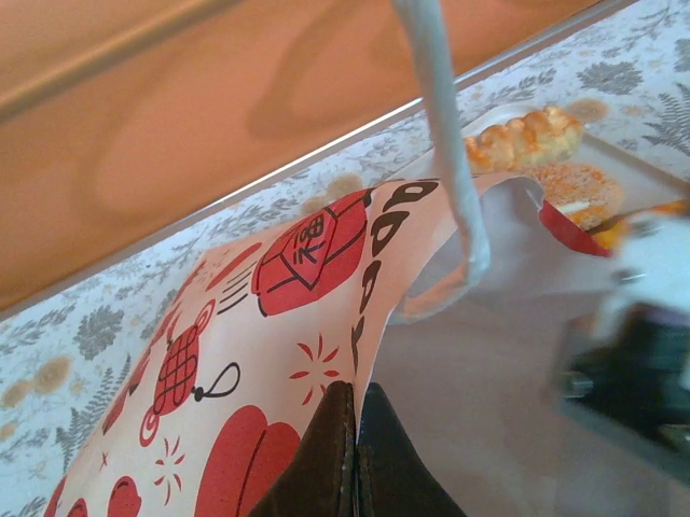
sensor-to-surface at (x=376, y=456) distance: 6.2 cm
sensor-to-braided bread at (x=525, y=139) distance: 36.7 cm
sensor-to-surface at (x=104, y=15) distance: 36.7 cm
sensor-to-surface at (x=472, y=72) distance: 52.6 cm
